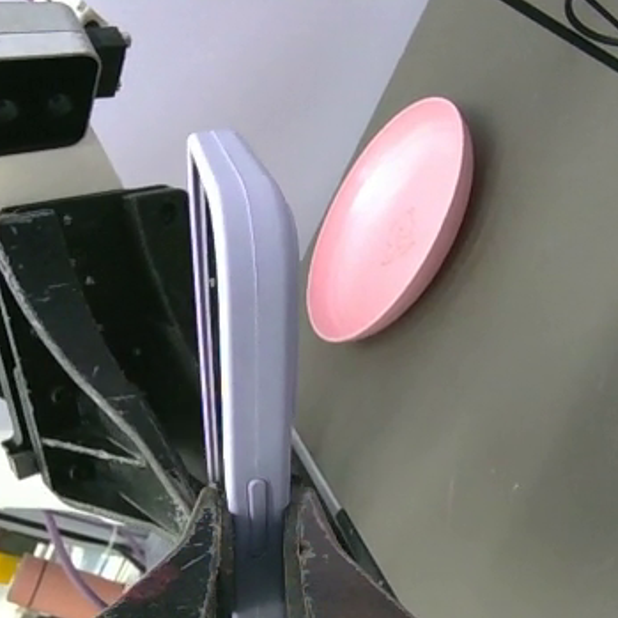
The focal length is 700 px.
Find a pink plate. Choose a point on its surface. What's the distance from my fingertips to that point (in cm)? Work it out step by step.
Where the fingertips would meet: pixel (267, 502), depth ≈ 14.9 cm
Pink plate: pixel (397, 211), depth ≈ 55.9 cm
Ahead = object depth - fingertip depth = 55.9 - 14.9 = 41.0 cm
Right of the fingertips ≈ 9.5 cm
Down from the fingertips ≈ -17.8 cm
Total distance = √(ahead² + right² + down²) = √(41.0² + 9.5² + (-17.8)²) = 45.7 cm
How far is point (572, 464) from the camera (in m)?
0.330
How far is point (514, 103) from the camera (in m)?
0.470
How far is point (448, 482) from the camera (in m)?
0.406
